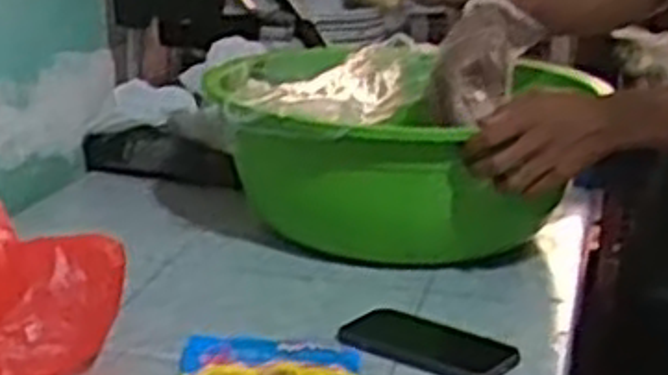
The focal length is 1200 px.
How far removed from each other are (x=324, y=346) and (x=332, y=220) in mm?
300

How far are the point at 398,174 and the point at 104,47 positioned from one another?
1.746 feet

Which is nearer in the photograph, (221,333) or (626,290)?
(221,333)

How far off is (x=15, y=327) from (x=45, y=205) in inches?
19.93

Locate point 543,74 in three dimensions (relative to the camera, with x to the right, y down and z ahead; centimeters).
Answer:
(24.1, -13.0, 139.7)

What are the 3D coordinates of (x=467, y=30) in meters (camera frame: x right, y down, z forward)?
(0.144, -0.169, 1.307)

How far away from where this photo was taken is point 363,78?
4.653 ft

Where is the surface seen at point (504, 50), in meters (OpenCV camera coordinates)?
(0.183, -0.146, 1.300)

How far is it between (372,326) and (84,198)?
49.7 cm

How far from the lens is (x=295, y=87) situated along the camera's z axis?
1.305 meters

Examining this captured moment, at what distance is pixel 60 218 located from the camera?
4.452ft

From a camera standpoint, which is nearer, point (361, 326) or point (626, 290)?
point (361, 326)

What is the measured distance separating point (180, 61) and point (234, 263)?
21.11 inches

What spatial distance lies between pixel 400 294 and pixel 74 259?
1.015 feet

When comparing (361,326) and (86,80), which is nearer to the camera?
(361,326)

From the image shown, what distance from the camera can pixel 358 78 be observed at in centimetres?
140.5

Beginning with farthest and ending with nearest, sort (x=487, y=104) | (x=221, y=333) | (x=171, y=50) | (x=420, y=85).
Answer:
(x=171, y=50) > (x=420, y=85) > (x=487, y=104) > (x=221, y=333)

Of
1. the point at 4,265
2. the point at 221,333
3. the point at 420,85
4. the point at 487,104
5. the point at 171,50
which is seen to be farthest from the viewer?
the point at 171,50

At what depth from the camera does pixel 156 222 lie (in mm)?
1362

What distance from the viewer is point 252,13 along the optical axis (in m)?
1.716

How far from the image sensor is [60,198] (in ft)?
4.625

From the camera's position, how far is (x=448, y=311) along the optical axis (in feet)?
3.539

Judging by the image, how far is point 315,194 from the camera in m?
1.259
